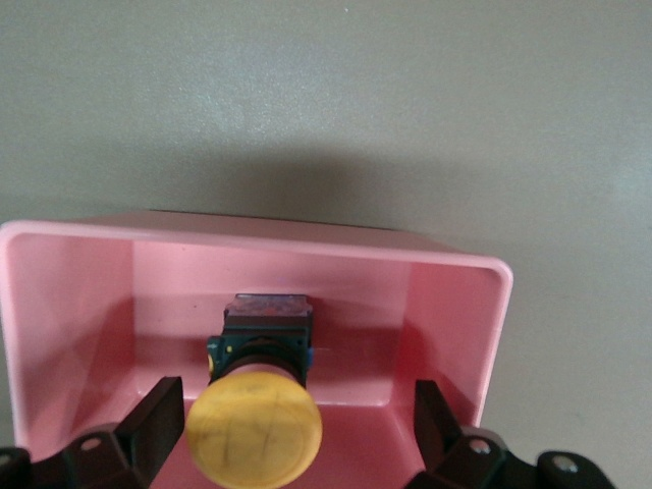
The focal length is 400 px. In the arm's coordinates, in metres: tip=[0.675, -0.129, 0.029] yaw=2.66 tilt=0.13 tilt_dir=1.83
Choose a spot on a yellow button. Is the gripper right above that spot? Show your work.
Yellow button: at (255, 428)
Where the gripper would land: (302, 389)
Gap right in the image ≈ -0.014 m
Gap up in the image ≈ 0.021 m (measured parallel to the ground, though from here the point appears below the landing spot)
Image right, in the arm's axes = (cos(yaw), sin(yaw)) = (cos(2.66), sin(2.66)) = (-0.886, 0.463)
Image up, in the arm's axes = (-sin(yaw), cos(yaw)) = (-0.463, -0.886)
Move = gap right · image right + gap up · image up = -0.014 · (-0.886, 0.463) + 0.021 · (-0.463, -0.886) = (0.003, -0.025) m
Target = tip + move = (0.675, -0.129) + (0.003, -0.025) = (0.678, -0.154) m
Length of the move = √(0.003² + (-0.025)²) = 0.025 m
Lined up (within 0.02 m)? 0.025 ≥ 0.02, so no
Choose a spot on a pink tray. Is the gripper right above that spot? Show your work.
Pink tray: at (447, 306)
Where the gripper would land: (302, 389)
Gap right in the image ≈ 0.057 m
Gap up in the image ≈ 0.038 m
Image right, in the arm's axes = (cos(yaw), sin(yaw)) = (cos(2.66), sin(2.66)) = (-0.886, 0.463)
Image up, in the arm's axes = (-sin(yaw), cos(yaw)) = (-0.463, -0.886)
Move = gap right · image right + gap up · image up = 0.057 · (-0.886, 0.463) + 0.038 · (-0.463, -0.886) = (-0.068, -0.007) m
Target = tip + move = (0.675, -0.129) + (-0.068, -0.007) = (0.607, -0.136) m
Length of the move = √((-0.068)² + (-0.007)²) = 0.068 m
Lined up (within 0.02 m)? 0.068 ≥ 0.02, so no
